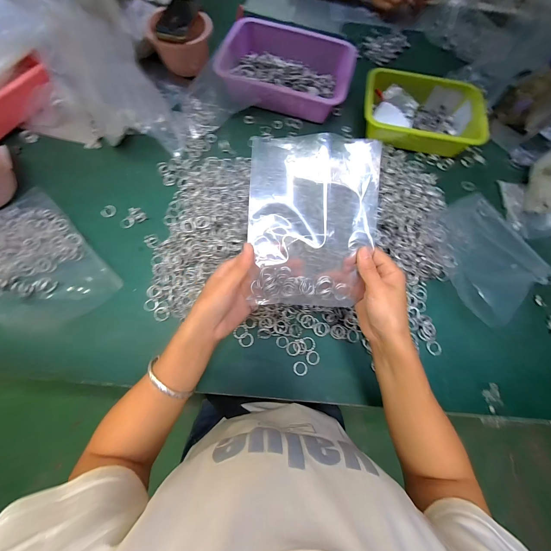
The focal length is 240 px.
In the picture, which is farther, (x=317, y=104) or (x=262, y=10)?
(x=262, y=10)

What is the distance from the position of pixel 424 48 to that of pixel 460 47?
0.182 metres

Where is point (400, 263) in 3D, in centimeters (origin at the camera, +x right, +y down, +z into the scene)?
(23.1, -2.3, 45.1)

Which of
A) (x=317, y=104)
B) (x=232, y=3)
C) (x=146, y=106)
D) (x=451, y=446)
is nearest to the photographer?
(x=451, y=446)

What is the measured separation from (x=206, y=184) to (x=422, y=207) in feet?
1.340

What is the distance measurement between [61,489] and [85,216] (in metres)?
0.442

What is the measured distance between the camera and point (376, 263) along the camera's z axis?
28.4 centimetres

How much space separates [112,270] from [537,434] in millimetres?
1614

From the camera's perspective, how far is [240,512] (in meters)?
0.178

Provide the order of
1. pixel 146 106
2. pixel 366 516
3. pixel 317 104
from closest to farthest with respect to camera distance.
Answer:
pixel 366 516, pixel 146 106, pixel 317 104

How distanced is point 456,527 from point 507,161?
2.435 ft

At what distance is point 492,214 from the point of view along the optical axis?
560 mm

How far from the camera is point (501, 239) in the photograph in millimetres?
536

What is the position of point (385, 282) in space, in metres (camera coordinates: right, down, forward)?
(0.122, 0.008, 0.270)

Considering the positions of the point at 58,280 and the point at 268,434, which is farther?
the point at 58,280

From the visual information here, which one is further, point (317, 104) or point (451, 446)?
point (317, 104)

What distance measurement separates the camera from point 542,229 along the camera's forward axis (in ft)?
1.760

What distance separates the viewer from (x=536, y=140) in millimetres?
556

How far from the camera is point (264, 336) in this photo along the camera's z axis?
0.428 meters

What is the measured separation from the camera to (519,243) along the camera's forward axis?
536 millimetres

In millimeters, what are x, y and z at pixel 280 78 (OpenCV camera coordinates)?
(12, -473, 589)

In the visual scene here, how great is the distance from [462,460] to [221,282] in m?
0.349

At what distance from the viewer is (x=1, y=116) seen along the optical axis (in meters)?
0.497
